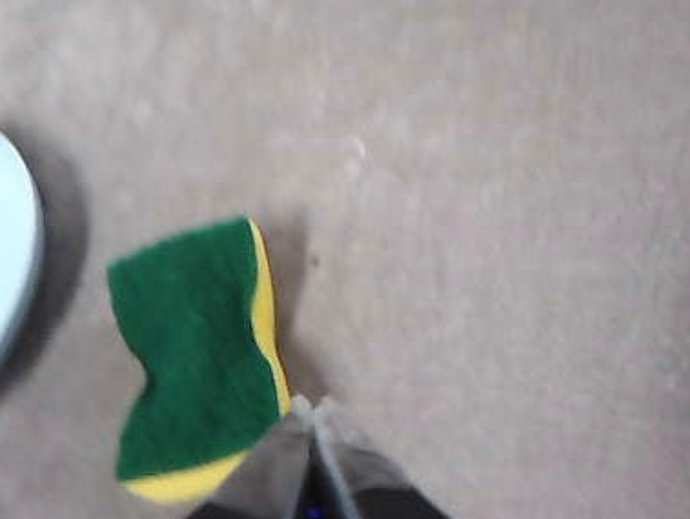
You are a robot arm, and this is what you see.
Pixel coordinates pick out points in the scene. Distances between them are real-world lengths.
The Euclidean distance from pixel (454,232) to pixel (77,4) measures 11.5 inches.
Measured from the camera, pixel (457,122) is 14.1 inches away.
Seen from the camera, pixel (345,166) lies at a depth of 14.5 inches.
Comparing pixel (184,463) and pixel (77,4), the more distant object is pixel (77,4).
